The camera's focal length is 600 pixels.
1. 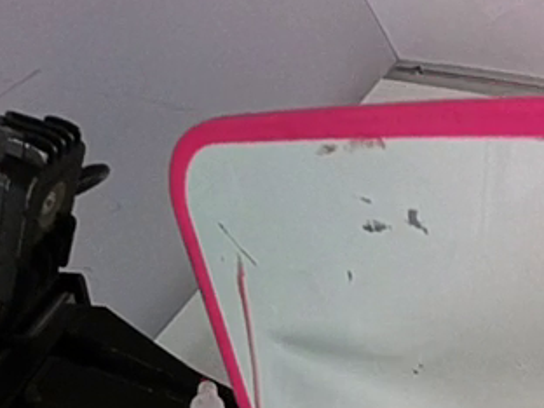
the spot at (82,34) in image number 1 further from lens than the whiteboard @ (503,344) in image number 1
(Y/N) Y.
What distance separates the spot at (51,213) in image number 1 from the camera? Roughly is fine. 171 mm.
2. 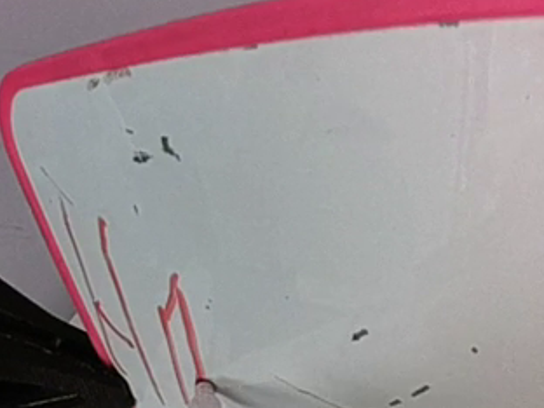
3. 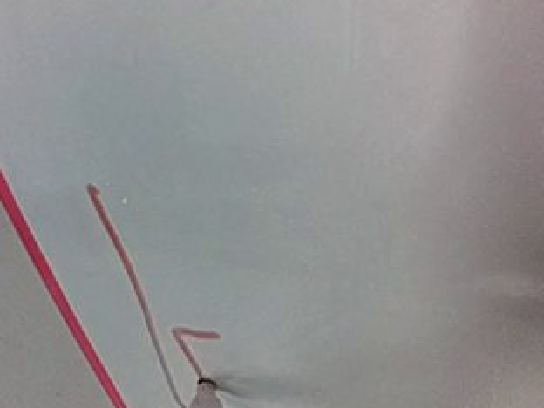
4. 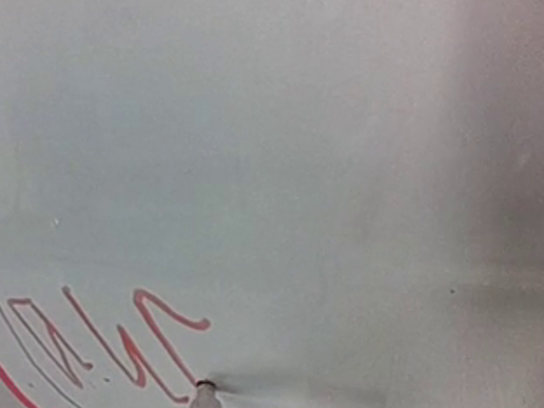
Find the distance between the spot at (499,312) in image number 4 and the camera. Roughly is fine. 89 mm.
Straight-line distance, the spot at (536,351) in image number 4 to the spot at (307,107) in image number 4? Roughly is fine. 54 mm.
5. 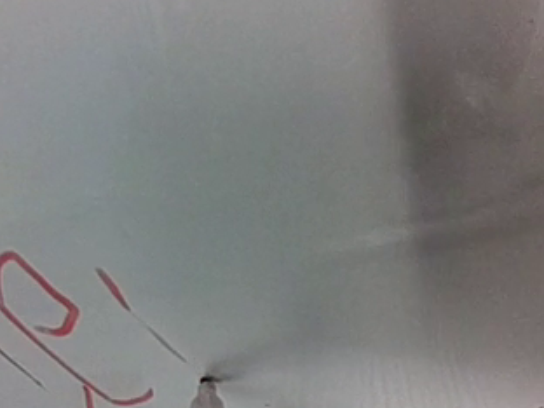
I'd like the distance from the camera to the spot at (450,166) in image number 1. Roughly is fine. 101 mm.
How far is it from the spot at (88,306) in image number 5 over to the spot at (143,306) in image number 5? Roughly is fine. 15 mm.
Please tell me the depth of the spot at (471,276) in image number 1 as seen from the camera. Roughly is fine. 107 mm.
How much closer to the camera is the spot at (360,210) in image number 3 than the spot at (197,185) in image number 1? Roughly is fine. 70 mm.
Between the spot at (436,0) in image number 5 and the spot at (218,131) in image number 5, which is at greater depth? The spot at (218,131) in image number 5.
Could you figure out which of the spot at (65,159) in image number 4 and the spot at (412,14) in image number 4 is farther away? The spot at (65,159) in image number 4.
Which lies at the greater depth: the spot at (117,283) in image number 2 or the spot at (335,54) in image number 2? The spot at (117,283) in image number 2.
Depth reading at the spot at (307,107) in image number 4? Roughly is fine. 83 mm.
